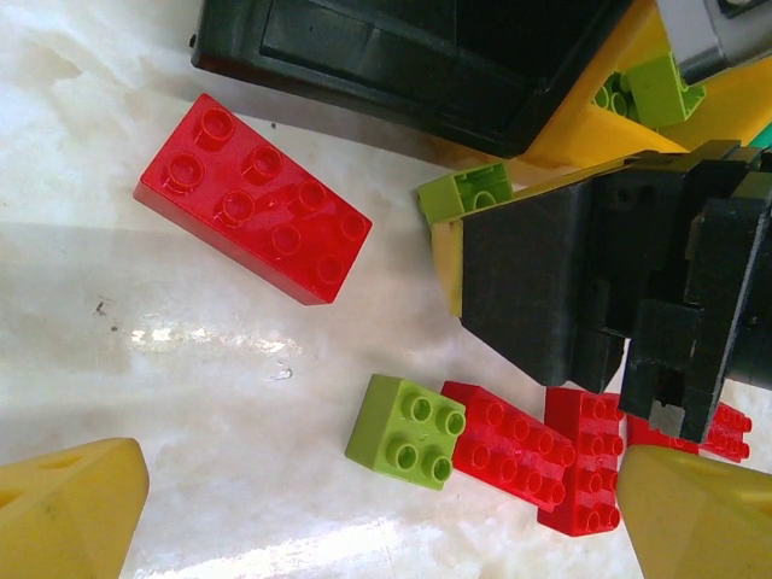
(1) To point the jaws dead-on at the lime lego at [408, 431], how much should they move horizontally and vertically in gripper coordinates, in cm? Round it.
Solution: right by 1 cm and down by 4 cm
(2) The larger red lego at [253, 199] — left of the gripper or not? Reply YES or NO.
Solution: YES
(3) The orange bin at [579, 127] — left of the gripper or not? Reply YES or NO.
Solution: NO
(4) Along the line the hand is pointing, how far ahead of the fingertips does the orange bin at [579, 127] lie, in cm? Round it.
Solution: 11 cm
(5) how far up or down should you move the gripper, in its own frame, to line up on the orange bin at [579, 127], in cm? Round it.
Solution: up by 5 cm
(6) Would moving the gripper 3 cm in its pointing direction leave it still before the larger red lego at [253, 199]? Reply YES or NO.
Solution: YES
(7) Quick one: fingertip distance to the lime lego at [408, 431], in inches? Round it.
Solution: 3 in
